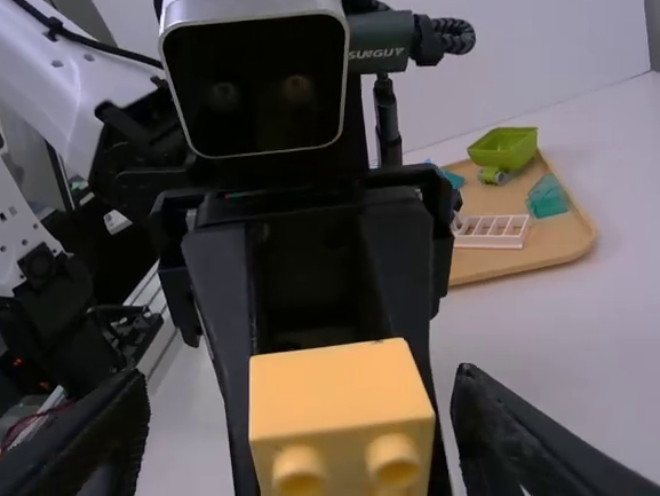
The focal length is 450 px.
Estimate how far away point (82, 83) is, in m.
0.239
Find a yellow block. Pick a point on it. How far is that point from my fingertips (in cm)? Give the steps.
Where the fingertips would meet: at (298, 391), depth ≈ 9.5 cm
Yellow block: at (343, 418), depth ≈ 7.7 cm
Forward = object depth - fingertip depth = 7.7 - 9.5 = -1.8 cm
Right of the fingertips ≈ 0.8 cm
Down from the fingertips ≈ -0.2 cm
Distance = sqrt(forward^2 + right^2 + down^2) = sqrt((-1.8)^2 + 0.8^2 + (-0.2)^2) = 2.0 cm
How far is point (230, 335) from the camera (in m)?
0.113
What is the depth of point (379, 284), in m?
0.119
